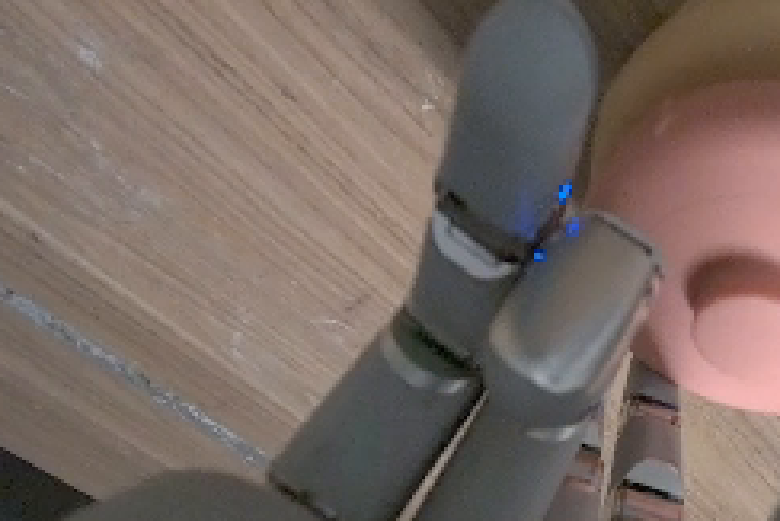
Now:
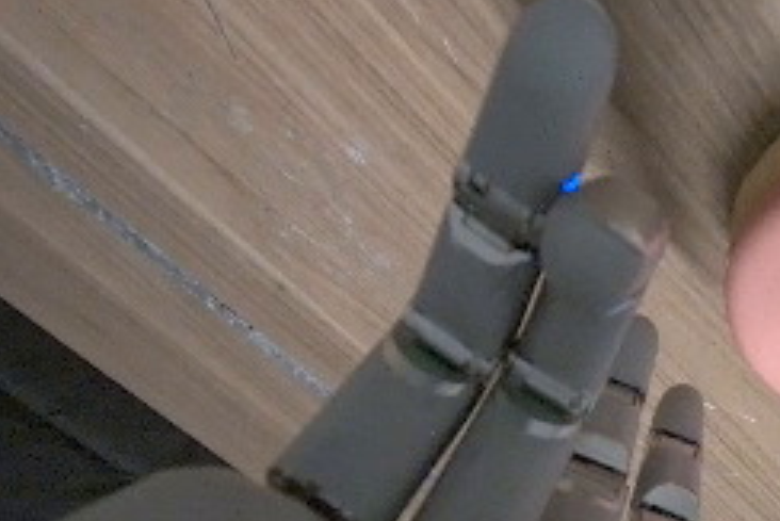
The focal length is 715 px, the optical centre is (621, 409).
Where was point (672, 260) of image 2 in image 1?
hidden
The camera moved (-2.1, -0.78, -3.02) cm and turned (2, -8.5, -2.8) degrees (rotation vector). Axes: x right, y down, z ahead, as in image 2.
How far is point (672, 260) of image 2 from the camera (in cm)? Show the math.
In image 1: hidden, so can't triangulate
Estimated depth ≈ 24.0 cm
